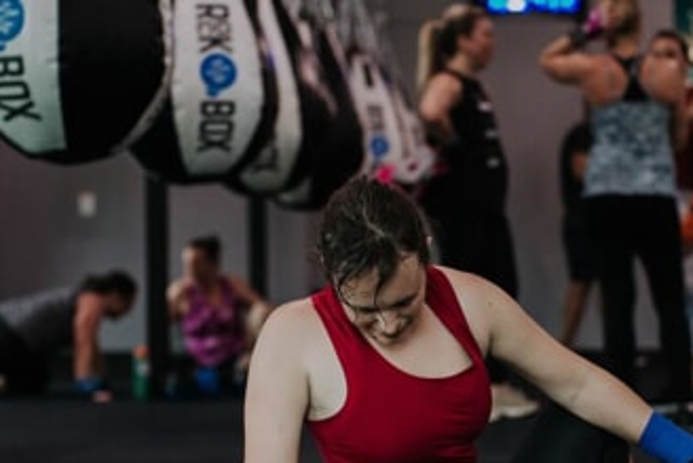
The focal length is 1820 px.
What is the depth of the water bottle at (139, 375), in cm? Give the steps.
Edge pixels: (140, 343), (141, 400)
Physical span ≈ 25.8 cm
Span in pixels = √((141 − 140)² + (400 − 343)²) = 57 px
Depth = focal length × physical span ÷ span in pixels = 1820 × 25.8 ÷ 57 = 823.8 cm
